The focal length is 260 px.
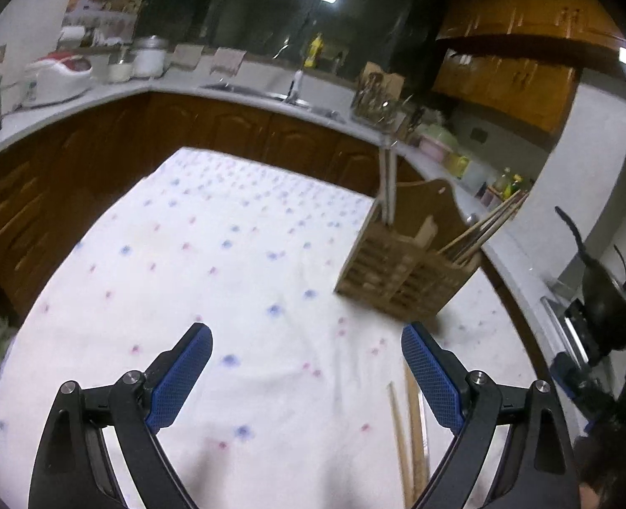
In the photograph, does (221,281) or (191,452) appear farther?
(221,281)

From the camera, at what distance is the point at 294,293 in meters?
0.31

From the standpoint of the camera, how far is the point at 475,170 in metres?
1.01

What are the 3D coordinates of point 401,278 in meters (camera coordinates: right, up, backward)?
(0.106, -0.029, -0.296)

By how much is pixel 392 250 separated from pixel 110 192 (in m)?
1.32

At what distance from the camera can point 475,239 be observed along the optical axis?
0.28 metres

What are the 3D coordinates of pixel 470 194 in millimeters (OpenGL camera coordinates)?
(766, 288, -1057)

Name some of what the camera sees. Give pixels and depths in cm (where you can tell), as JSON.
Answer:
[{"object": "white dotted tablecloth", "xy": [217, 263], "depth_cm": 30.0}, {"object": "rice cooker", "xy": [58, 80]}, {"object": "white counter", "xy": [174, 85], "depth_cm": 100.7}, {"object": "knife rack", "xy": [376, 96], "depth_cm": 132.2}, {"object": "wooden utensil holder", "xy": [405, 268], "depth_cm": 28.7}, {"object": "black pan", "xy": [601, 297]}]

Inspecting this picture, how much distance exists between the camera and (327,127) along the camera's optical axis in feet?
3.75

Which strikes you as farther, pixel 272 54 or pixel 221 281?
pixel 272 54

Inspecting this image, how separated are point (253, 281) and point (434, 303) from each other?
230mm

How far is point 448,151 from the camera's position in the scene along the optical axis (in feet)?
4.49

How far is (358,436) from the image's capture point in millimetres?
195

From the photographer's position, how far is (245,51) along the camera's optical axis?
1353 mm

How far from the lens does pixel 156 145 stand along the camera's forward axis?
1132 mm

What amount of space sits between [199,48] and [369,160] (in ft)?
4.52

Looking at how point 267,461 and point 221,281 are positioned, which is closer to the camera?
point 267,461

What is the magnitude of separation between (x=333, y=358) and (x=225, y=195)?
321 millimetres
